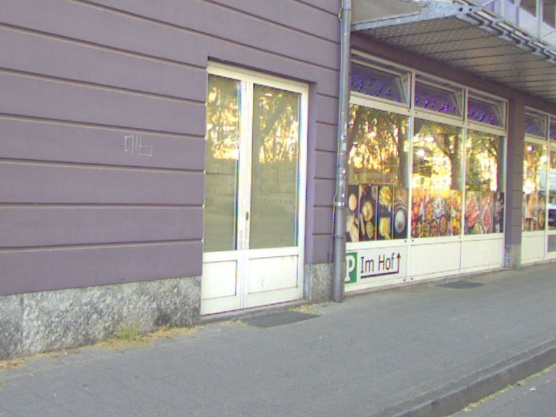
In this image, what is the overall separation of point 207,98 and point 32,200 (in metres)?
2.20

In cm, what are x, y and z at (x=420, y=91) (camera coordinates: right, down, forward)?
(237, -195, 1270)

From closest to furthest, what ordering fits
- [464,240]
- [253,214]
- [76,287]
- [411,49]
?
[76,287], [253,214], [411,49], [464,240]

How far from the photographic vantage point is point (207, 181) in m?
6.80

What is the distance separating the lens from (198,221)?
6505mm

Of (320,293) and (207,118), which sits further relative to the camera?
(320,293)

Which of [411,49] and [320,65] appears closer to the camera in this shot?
[320,65]

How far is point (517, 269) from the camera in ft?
43.5

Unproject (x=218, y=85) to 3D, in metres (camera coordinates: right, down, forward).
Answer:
(-0.59, -1.17, 6.91)

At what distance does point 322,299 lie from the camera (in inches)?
326

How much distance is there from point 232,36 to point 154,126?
4.75 feet

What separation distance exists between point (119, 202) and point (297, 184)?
2925 mm

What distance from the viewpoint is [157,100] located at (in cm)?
598

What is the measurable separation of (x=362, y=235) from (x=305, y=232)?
141cm

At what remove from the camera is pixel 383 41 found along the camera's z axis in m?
9.38

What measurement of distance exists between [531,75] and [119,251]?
9.17 meters

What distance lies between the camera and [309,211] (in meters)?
8.27

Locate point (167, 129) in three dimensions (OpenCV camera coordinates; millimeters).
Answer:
(-974, -677, 6113)

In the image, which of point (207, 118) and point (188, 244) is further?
point (207, 118)

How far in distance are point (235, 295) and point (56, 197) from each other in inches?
102

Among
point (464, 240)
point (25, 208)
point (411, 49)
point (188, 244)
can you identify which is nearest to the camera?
point (25, 208)

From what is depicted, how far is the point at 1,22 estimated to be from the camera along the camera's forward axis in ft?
15.2

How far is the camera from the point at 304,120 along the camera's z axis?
8.06 m
